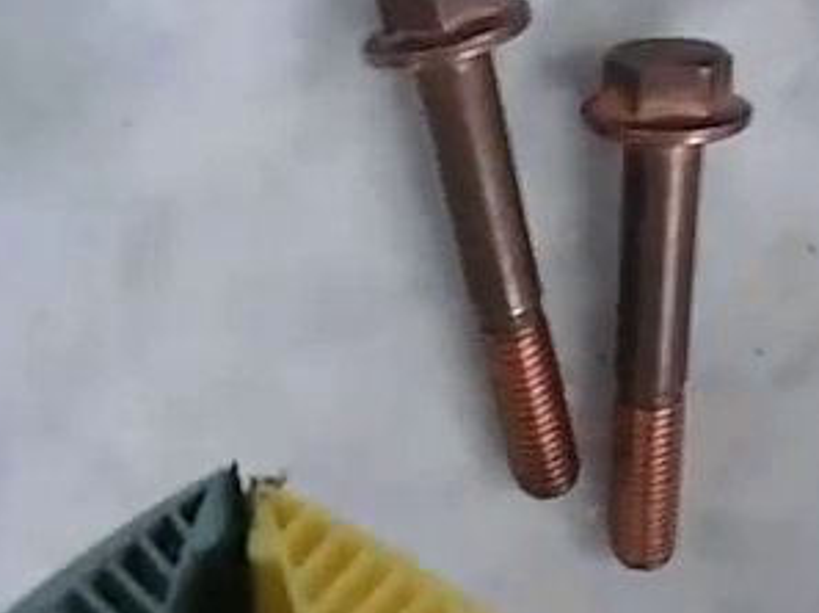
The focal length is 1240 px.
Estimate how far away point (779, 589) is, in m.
0.191
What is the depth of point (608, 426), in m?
0.181
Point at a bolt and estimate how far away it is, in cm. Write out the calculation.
Location: (660, 288)
Endpoints: (667, 40), (667, 559)
Size in the image = 559 − 40 = 519 px
Physical size ≈ 7.5 cm
Depth = focal length × physical size / size in the image = 1240 × 7.5 / 519 = 17.9 cm
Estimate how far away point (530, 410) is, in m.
0.170
